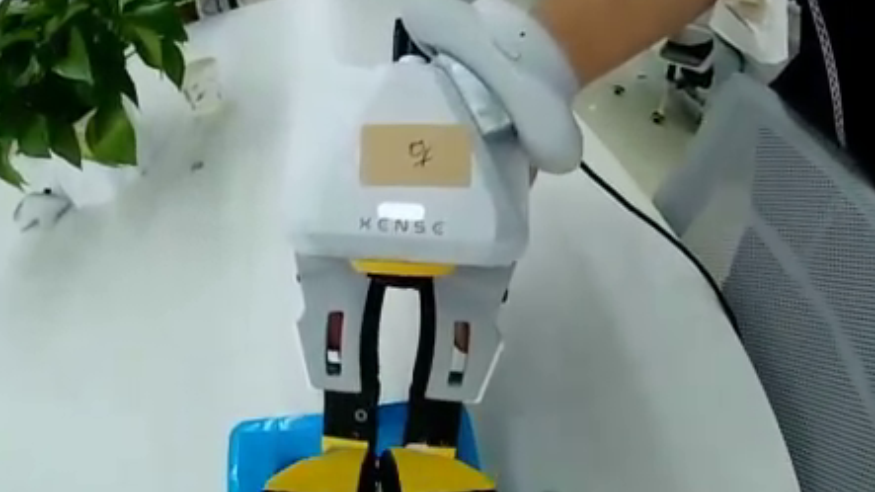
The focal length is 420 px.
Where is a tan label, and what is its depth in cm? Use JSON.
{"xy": [399, 155], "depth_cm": 9.3}
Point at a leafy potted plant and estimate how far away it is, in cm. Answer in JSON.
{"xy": [54, 89], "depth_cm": 30.9}
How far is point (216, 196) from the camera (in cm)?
43.4
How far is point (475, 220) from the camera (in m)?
0.092
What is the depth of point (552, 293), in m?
0.291
